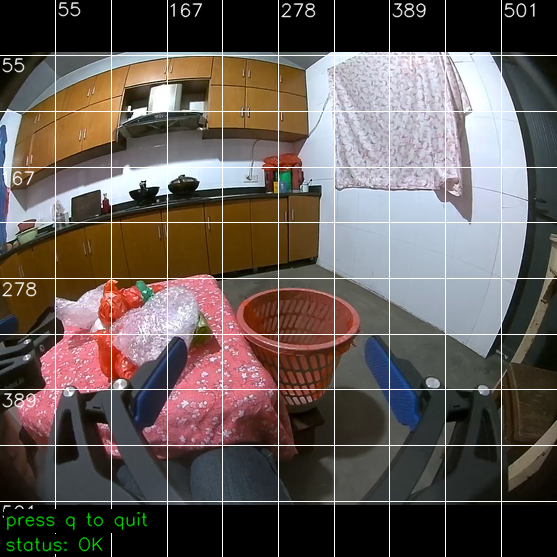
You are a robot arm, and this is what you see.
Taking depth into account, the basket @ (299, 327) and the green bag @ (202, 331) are 34.2 centimeters apart.
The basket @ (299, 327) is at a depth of 62.5 centimeters.
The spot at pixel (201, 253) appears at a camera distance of 179.2 centimeters.
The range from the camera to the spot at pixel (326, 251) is 215.6 centimeters.
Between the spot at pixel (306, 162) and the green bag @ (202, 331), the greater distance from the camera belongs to the spot at pixel (306, 162).
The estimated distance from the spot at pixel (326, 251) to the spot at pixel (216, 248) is 109.1 centimeters.
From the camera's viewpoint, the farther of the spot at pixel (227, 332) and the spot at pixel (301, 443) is the spot at pixel (301, 443).
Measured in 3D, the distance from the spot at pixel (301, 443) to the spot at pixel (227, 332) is 44.9 centimeters.
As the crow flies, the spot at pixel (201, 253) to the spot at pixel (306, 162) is 153.2 centimeters.
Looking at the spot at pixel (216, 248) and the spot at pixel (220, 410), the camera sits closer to the spot at pixel (220, 410).
